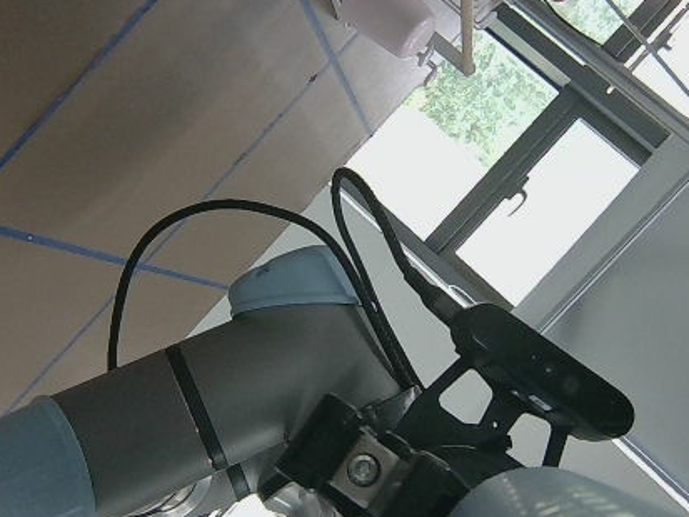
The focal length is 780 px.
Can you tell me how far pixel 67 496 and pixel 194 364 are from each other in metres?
0.09

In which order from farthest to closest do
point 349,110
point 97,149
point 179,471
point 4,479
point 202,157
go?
point 349,110 → point 202,157 → point 97,149 → point 179,471 → point 4,479

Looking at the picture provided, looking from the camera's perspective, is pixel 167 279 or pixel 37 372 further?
pixel 167 279

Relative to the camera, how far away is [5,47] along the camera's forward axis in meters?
0.61

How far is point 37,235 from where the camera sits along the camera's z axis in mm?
836

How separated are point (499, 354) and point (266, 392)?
15.7cm

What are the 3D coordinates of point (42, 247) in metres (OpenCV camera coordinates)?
(-0.327, -0.012, 0.861)

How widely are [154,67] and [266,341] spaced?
42.5cm

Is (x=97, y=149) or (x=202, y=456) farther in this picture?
(x=97, y=149)

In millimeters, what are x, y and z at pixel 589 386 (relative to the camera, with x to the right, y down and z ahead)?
(109, 57, 339)

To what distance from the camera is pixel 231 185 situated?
3.712 feet

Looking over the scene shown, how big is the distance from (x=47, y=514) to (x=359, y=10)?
0.60 metres

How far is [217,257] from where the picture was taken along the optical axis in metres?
1.30

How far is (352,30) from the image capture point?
3.514ft

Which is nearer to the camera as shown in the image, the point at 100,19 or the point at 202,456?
the point at 202,456

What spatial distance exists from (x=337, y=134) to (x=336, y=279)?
86.8 centimetres

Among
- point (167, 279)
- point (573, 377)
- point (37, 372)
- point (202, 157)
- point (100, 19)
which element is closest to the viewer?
point (573, 377)

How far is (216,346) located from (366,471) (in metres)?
0.23

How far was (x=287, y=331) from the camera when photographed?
0.46 m

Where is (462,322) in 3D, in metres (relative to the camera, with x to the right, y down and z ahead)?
(0.054, 0.029, 0.353)

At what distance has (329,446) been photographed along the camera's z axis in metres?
0.24

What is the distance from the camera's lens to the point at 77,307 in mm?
1034

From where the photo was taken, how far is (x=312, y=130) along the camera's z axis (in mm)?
1221
